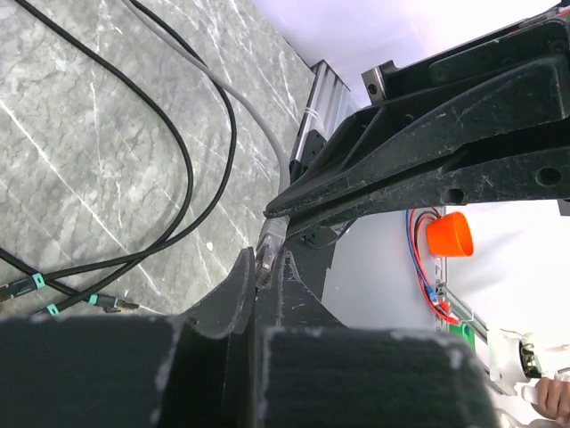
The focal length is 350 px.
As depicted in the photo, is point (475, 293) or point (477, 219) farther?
point (475, 293)

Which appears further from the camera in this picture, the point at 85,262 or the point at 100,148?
the point at 100,148

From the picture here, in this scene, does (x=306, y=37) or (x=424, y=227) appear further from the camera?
(x=424, y=227)

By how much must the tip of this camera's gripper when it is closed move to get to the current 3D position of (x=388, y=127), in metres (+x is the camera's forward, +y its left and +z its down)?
(0.022, -0.058, -0.061)

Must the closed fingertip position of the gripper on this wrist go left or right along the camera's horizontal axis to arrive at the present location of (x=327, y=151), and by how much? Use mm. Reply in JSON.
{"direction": "right", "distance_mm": 29}

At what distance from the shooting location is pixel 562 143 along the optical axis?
120mm

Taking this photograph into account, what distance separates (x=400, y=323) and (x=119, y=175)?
561mm

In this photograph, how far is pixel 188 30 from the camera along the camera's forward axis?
0.463 meters

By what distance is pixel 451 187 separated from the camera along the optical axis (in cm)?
14.2

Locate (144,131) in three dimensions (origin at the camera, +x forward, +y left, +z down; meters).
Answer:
(0.381, 0.153, -0.093)

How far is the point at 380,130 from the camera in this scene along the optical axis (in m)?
0.169

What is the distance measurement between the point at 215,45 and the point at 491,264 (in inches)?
50.66

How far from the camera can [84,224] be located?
31.4 cm

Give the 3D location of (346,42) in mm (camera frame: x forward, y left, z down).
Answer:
(660, -120, -331)

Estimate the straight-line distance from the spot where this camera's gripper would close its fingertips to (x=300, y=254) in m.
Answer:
0.358

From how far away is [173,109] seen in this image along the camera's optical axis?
0.415 meters

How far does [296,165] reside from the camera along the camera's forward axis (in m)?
0.549

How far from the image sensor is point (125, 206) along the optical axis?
34.5 centimetres

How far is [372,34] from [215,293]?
67.4 cm

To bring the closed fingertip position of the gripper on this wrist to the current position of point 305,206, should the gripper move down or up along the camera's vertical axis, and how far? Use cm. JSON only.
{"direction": "up", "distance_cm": 2.2}

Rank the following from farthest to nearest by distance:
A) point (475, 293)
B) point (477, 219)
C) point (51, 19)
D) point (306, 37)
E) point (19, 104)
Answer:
1. point (475, 293)
2. point (477, 219)
3. point (306, 37)
4. point (51, 19)
5. point (19, 104)

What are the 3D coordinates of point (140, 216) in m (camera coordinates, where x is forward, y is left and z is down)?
(0.354, 0.146, 0.000)

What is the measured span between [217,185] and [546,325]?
93.2 cm

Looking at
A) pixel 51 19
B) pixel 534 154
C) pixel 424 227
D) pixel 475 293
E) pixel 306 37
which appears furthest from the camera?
pixel 475 293

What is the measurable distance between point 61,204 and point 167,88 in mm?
190

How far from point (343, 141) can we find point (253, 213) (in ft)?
0.959

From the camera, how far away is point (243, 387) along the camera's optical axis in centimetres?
6.6
